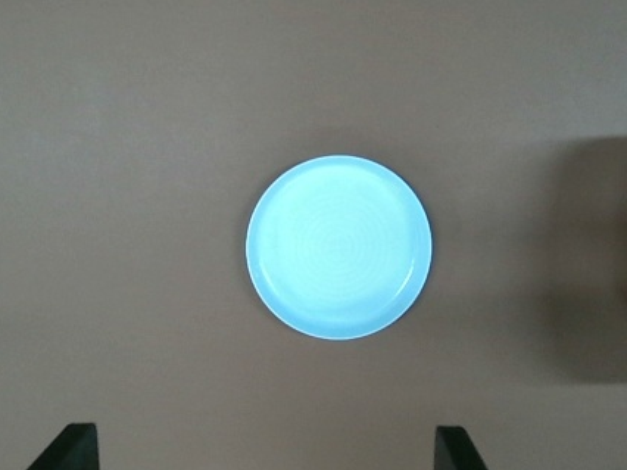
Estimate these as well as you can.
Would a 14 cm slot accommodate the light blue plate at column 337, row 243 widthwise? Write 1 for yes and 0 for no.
0
